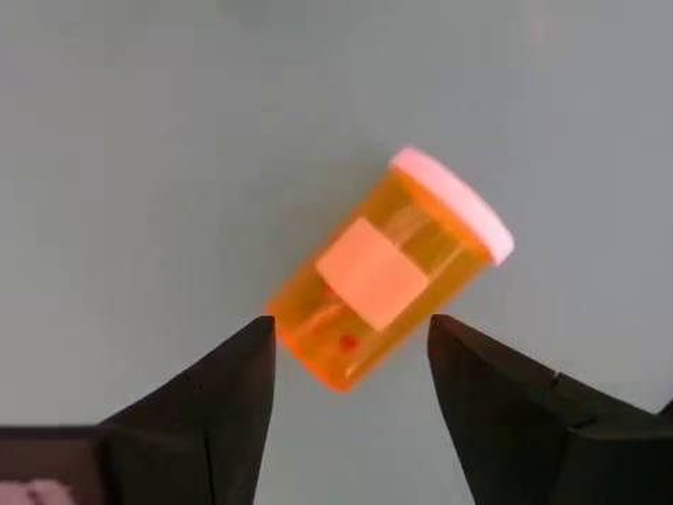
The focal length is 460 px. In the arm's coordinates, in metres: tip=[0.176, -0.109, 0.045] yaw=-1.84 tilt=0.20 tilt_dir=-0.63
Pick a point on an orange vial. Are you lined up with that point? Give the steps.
Orange vial: at (397, 267)
Where the gripper would land: (340, 312)
Offset right in the image ≈ 0.015 m
Offset up in the image ≈ 0.013 m
Image right, in the arm's axes = (cos(yaw), sin(yaw)) = (cos(-1.84), sin(-1.84)) = (-0.266, -0.964)
Image up, in the arm's axes = (-sin(yaw), cos(yaw)) = (0.964, -0.266)
Move = offset right × image right + offset up × image up = 0.015 × (-0.266, -0.964) + 0.013 × (0.964, -0.266) = (0.009, -0.018) m
Goal = tip + move = (0.176, -0.109) + (0.009, -0.018) = (0.185, -0.127) m
Distance to move = √(0.009² + (-0.018)²) = 0.02012 m
Lined up (within 0.02 m)? 0.02012 ≥ 0.02, so no
